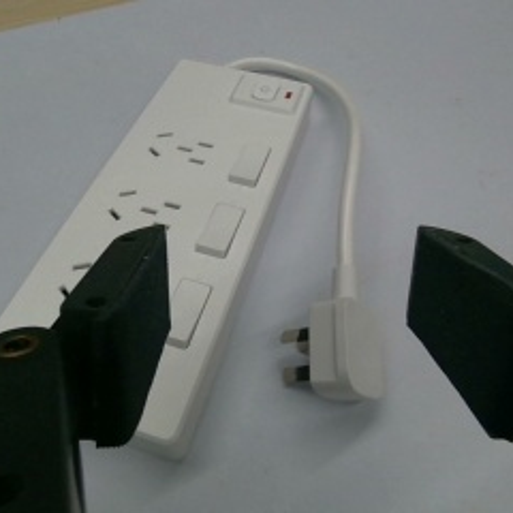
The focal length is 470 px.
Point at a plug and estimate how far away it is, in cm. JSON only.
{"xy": [338, 340], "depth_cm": 16.8}
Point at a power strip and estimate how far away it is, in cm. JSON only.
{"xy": [191, 178], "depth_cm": 22.9}
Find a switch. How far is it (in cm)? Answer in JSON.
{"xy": [212, 244], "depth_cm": 20.3}
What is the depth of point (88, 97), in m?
0.30
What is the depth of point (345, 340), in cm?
16.7
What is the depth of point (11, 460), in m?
0.05
